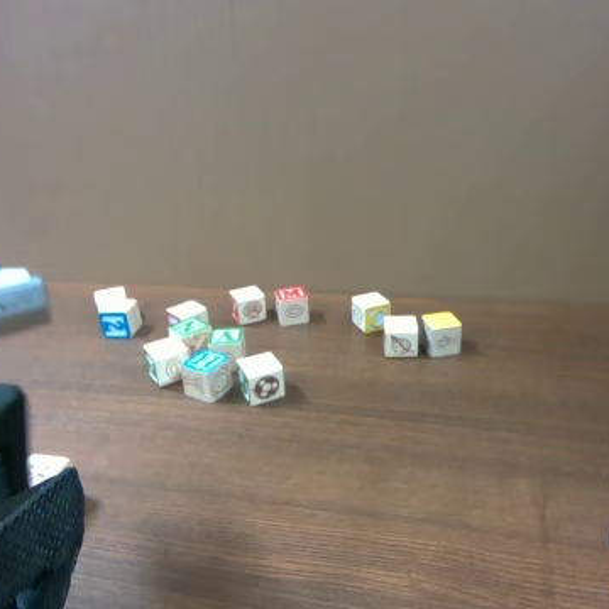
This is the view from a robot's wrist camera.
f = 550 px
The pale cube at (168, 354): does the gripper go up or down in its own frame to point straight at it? To aim directly at the pale cube at (168, 354), the end effector must shift, in its own frame, down.
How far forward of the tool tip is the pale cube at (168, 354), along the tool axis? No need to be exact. To be level with the pale cube at (168, 354), the gripper must still advance 34 centimetres.
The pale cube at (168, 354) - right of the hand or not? no
